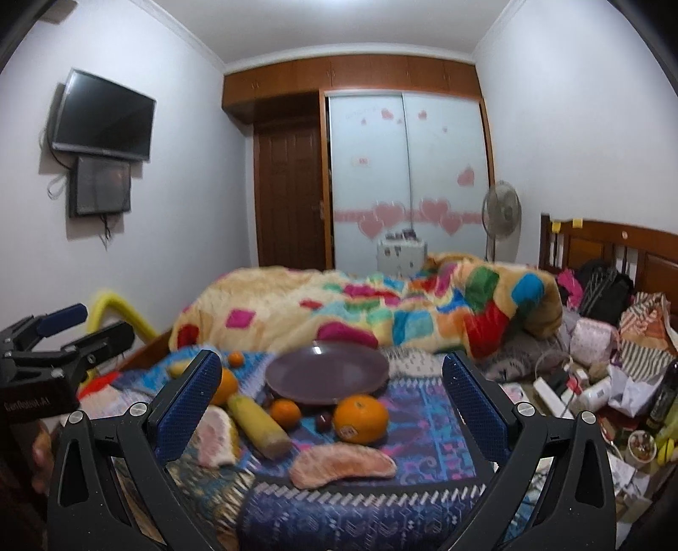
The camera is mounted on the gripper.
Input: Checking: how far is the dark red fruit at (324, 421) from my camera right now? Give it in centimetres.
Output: 28.0
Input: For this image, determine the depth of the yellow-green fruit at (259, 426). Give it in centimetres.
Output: 24.5
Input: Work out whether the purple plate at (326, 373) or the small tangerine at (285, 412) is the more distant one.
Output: purple plate
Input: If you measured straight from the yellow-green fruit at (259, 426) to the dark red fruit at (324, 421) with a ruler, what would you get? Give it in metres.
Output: 0.079
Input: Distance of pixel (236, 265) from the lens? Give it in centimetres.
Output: 264.9
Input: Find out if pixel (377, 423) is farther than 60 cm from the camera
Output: no
